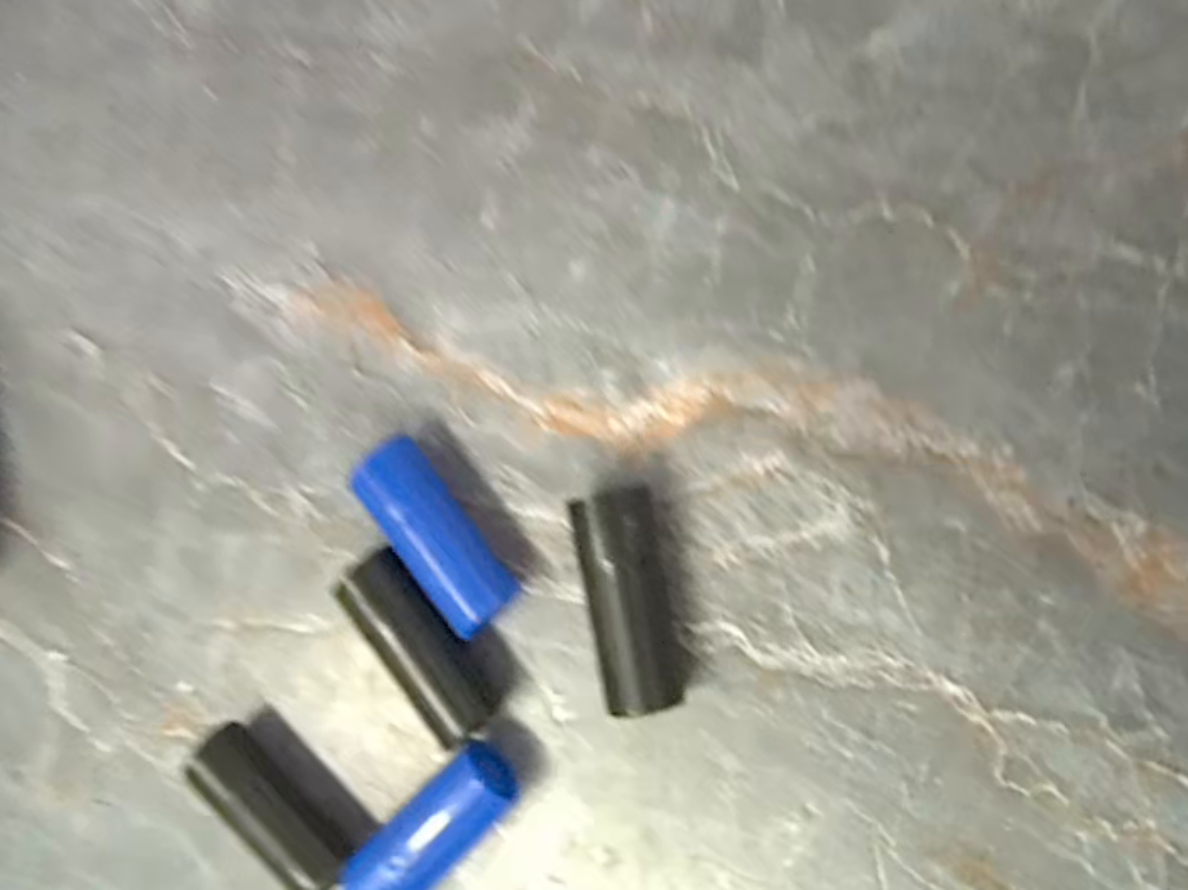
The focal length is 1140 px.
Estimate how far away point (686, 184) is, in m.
0.191
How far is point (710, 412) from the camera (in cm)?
18.9
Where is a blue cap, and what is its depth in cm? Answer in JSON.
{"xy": [435, 537], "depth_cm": 19.7}
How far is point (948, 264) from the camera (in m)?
0.175
